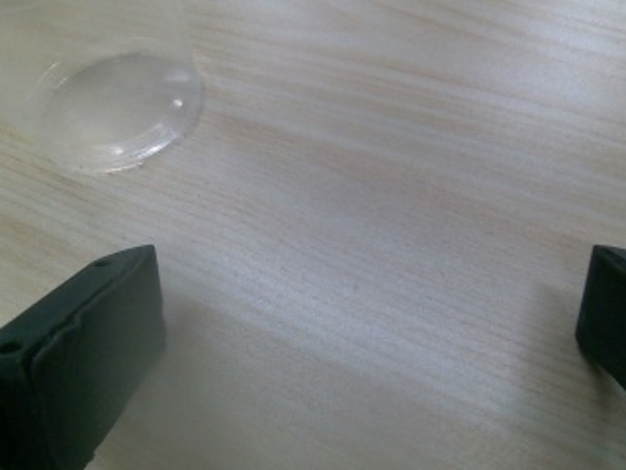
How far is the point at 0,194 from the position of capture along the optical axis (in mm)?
124

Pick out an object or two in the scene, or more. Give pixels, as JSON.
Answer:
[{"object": "clear glass", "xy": [118, 108]}]

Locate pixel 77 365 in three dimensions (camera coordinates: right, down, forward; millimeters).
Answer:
(-34, 19, 63)

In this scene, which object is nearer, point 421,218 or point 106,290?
point 106,290

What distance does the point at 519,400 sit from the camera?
0.310ft

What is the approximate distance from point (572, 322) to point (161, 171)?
0.118m

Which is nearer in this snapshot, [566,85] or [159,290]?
[159,290]

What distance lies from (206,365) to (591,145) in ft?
0.412

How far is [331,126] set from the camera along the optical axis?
131 millimetres

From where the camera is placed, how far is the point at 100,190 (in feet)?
0.407

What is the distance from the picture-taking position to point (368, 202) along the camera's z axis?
0.119m

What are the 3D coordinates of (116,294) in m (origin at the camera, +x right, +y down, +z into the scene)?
(-0.033, 0.010, 0.074)

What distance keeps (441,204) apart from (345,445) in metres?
0.066

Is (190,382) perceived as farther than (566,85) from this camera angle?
No

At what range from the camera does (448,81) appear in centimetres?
13.7

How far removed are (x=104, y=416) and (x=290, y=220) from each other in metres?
0.064

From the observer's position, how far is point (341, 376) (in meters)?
0.099

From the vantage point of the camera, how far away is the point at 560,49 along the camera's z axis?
142 mm
